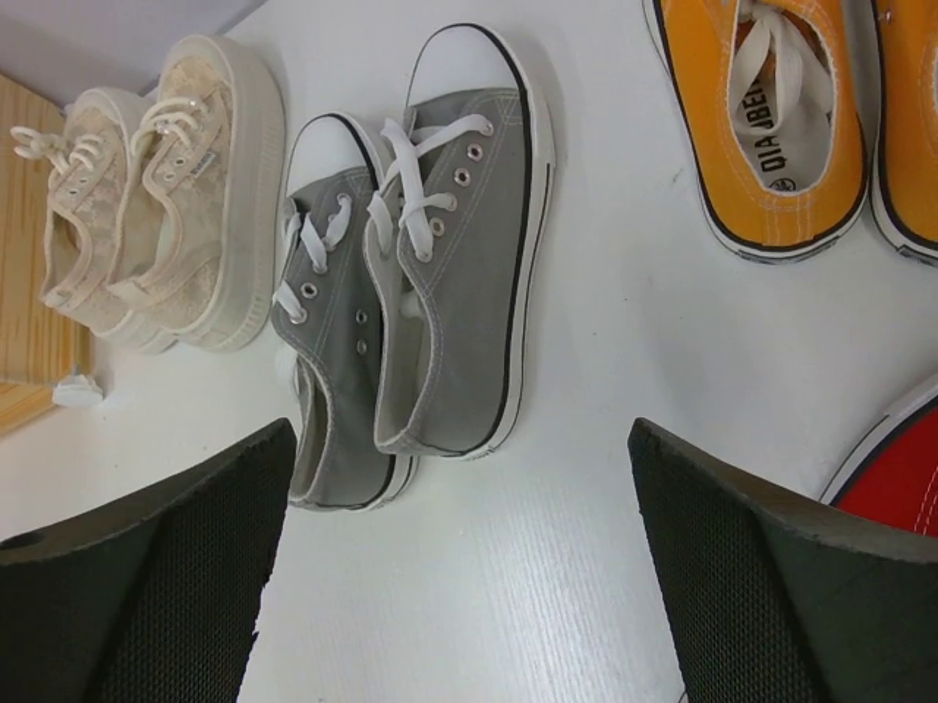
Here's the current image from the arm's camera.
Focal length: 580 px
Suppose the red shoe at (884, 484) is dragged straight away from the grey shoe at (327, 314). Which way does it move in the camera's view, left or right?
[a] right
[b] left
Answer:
[a] right
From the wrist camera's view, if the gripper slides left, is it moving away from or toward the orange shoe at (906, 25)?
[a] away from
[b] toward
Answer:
[a] away from
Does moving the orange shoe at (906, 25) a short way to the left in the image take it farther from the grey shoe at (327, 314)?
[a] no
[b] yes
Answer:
[a] no
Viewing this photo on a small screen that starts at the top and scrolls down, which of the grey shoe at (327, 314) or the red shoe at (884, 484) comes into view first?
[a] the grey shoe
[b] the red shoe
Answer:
[a] the grey shoe
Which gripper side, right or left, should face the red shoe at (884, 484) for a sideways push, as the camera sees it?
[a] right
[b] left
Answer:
[a] right
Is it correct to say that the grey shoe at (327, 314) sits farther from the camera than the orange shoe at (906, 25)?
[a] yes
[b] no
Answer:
[a] yes
